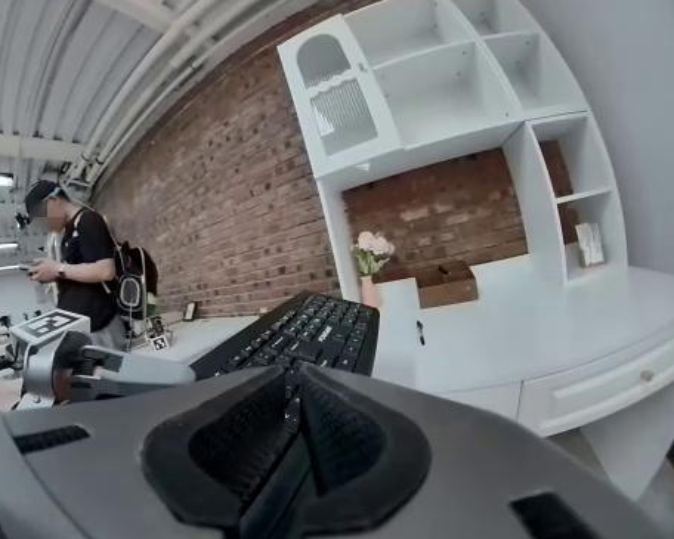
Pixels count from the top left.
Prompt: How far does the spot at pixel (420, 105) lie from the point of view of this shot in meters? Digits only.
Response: 0.814

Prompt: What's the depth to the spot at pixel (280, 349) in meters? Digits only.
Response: 0.229

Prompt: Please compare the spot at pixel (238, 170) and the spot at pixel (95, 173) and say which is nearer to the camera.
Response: spot at pixel (238, 170)

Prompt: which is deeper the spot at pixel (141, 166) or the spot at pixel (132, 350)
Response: spot at pixel (141, 166)

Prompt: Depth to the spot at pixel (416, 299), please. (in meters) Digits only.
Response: 0.892

